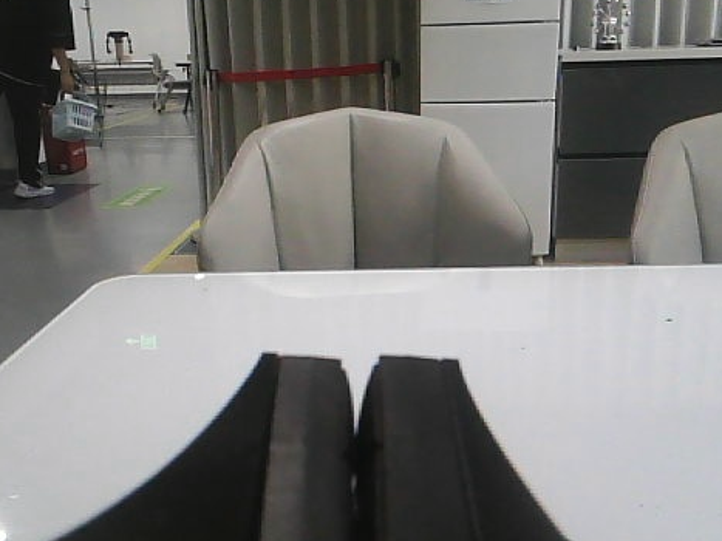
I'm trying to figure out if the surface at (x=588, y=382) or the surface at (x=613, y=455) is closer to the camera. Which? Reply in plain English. Going with the surface at (x=613, y=455).
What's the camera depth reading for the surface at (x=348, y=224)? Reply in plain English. 122.6 cm from the camera.
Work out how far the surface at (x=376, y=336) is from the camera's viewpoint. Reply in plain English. Its depth is about 72.7 cm.
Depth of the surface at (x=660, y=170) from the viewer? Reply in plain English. 107.4 cm.
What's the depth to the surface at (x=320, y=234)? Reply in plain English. Somewhere near 120.7 cm.
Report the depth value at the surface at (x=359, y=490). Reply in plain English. The camera is 9.3 cm from the surface at (x=359, y=490).
